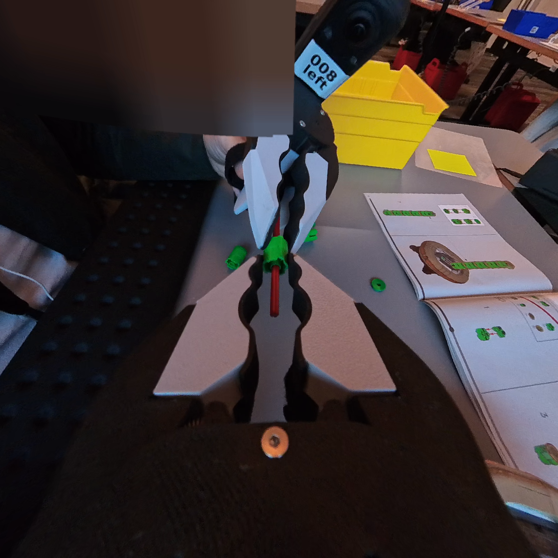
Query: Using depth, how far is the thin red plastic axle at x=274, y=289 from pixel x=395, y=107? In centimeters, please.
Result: 36.6 centimeters
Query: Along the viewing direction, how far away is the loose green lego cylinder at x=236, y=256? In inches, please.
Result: 9.9 inches
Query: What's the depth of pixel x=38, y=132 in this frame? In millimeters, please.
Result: 200 millimeters
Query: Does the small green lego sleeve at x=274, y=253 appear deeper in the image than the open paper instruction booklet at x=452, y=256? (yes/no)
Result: No
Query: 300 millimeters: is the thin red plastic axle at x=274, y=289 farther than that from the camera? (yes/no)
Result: No
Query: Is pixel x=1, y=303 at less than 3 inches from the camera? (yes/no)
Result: No
